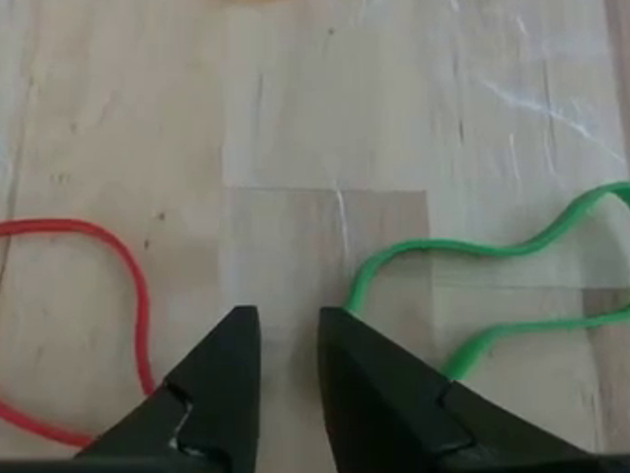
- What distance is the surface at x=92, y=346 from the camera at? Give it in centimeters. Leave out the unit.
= 11.3
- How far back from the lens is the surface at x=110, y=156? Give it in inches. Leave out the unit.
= 4.9
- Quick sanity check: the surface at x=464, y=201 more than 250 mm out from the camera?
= No
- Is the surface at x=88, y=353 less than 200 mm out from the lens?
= Yes
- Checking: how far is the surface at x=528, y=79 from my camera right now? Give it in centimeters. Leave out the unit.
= 13.9
